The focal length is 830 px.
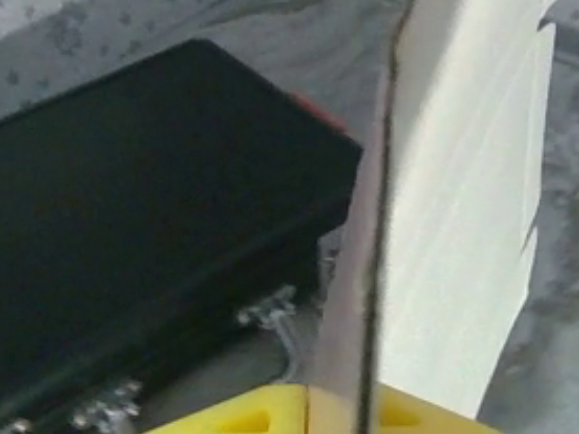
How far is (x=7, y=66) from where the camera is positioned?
2.077 feet

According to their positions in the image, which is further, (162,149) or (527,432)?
(162,149)

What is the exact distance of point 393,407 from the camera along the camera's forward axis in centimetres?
8.4

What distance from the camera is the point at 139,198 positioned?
17.92 inches

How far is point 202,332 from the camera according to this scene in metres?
0.426

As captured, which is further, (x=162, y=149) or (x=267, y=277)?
(x=162, y=149)

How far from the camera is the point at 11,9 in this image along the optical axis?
0.614 meters

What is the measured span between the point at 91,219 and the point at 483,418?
22.7cm

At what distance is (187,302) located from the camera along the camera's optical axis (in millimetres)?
410

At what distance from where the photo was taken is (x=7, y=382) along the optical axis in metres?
0.372

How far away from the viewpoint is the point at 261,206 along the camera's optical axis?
44.8cm

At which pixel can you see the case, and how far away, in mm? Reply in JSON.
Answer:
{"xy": [55, 242], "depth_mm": 432}

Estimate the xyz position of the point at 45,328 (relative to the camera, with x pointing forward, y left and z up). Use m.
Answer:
(0.393, 0.114, -0.051)

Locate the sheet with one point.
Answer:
(464,179)

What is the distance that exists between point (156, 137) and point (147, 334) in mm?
140

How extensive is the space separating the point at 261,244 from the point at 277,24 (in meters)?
0.343

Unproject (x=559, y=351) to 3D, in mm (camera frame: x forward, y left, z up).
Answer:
(452, -145, -71)

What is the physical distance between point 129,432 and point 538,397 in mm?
205
